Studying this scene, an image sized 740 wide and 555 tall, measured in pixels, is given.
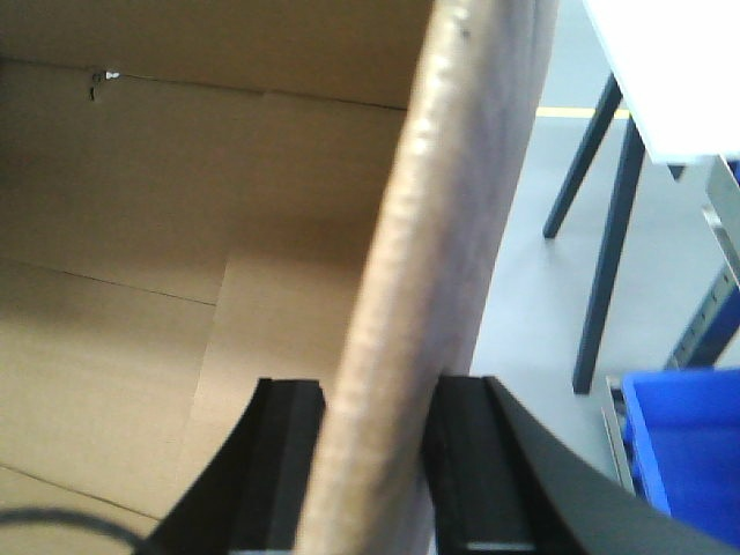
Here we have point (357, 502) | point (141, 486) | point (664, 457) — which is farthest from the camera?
point (664, 457)

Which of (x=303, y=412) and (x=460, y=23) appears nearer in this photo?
(x=460, y=23)

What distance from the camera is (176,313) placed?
342mm

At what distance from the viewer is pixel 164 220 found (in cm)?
35.1

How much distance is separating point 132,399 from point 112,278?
75 mm

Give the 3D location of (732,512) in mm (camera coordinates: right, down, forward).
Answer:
(543, 381, 861)

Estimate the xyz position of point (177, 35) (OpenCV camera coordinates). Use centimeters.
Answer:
(-9.6, -11.2, 28.9)

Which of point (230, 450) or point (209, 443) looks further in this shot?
point (209, 443)

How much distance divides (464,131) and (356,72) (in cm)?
21.9

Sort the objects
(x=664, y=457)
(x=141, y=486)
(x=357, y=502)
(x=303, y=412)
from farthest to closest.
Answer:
(x=664, y=457) → (x=141, y=486) → (x=303, y=412) → (x=357, y=502)

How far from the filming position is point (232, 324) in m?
0.333

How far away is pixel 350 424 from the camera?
0.236 ft

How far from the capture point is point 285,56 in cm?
28.6

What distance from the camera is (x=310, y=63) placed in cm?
28.7

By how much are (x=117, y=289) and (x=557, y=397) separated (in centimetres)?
99.5

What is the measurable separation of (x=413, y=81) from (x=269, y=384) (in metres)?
0.209

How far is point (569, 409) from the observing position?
113.7 centimetres

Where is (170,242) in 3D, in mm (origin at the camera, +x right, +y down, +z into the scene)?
(-121, -10, 349)

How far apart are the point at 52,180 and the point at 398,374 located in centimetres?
36.2

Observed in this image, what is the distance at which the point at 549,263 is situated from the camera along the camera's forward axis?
1.355m

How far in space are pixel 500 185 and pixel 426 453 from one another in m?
0.062

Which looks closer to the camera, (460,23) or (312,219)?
(460,23)

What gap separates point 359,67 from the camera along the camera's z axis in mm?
278
